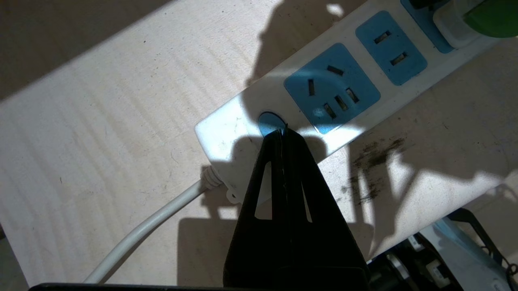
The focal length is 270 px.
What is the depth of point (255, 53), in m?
0.193
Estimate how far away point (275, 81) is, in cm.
14.5
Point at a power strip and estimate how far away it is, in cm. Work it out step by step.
Pixel: (227, 129)
Opposite edges: (316, 38), (376, 124)
Span in the image = sqrt((376 - 316)**2 + (124 - 38)**2) = 105 px
True span ~ 5.8 cm
Distance = focal length * true span / span in the image = 270 * 5.8 / 105 = 14.9 cm
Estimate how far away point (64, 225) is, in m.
0.198
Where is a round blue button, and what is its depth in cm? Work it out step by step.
Pixel: (268, 121)
Opposite edges: (258, 126), (282, 119)
Span in the image = sqrt((282 - 258)**2 + (126 - 119)**2) = 25 px
True span ~ 1.3 cm
Distance = focal length * true span / span in the image = 270 * 1.3 / 25 = 14.0 cm
